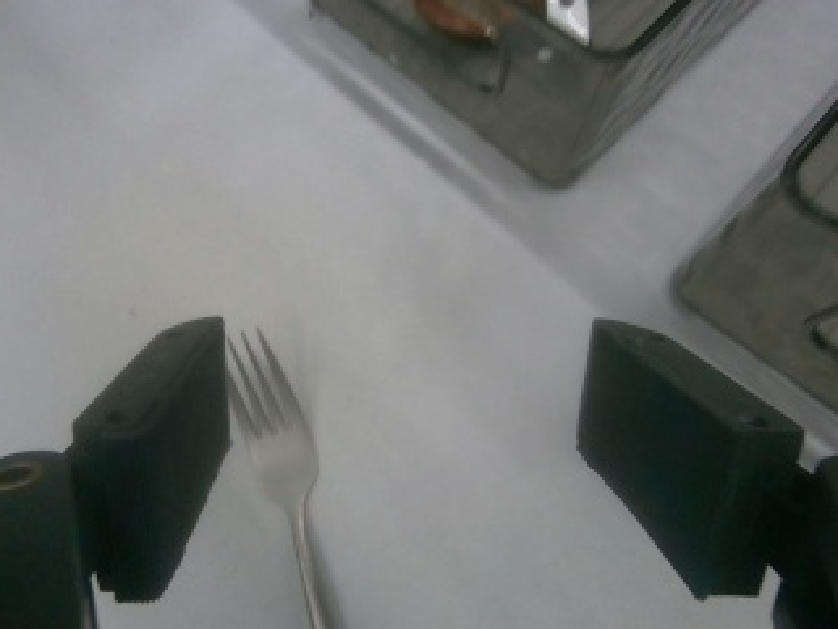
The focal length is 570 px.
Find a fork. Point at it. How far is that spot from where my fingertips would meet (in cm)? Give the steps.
Where the fingertips would meet: at (397, 348), depth ≈ 11.2 cm
Fork: at (276, 454), depth ≈ 20.8 cm
Forward = object depth - fingertip depth = 20.8 - 11.2 = 9.6 cm
Right of the fingertips ≈ -3.7 cm
Down from the fingertips ≈ 4.5 cm
Total distance = √(forward² + right² + down²) = √(9.6² + (-3.7)² + 4.5²) = 11.2 cm
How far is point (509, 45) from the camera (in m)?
0.172
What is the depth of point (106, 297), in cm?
23.6
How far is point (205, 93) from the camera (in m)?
0.258
